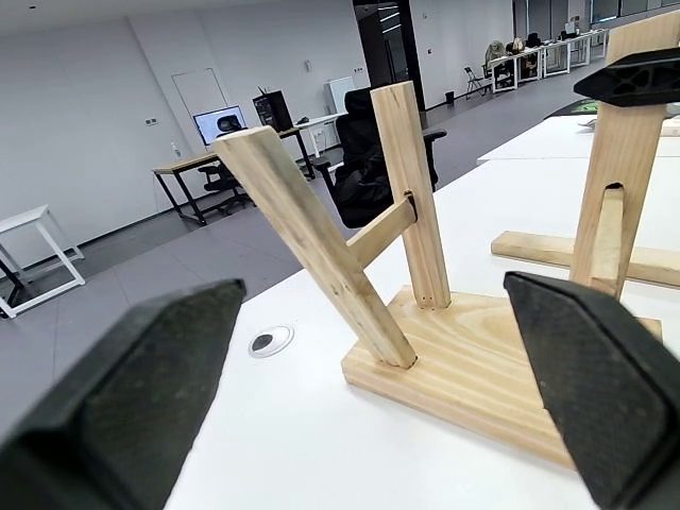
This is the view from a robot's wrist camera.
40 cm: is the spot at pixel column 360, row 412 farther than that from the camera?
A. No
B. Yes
A
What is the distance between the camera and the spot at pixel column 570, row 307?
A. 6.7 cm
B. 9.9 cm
A
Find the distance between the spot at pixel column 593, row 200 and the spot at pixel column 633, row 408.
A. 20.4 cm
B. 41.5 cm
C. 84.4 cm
A
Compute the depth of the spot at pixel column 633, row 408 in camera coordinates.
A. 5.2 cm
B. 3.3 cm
A
